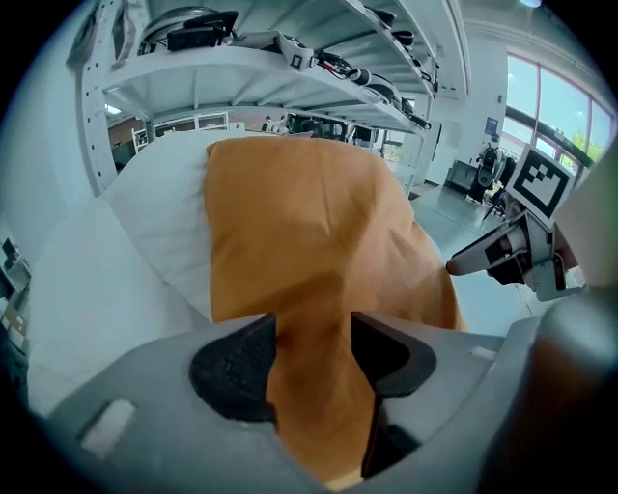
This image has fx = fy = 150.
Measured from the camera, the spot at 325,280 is 12.8 cm away.
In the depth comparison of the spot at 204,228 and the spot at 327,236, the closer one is the spot at 327,236.
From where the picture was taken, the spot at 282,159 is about 17.1 cm away.
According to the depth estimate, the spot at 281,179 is 15.9 cm from the camera.
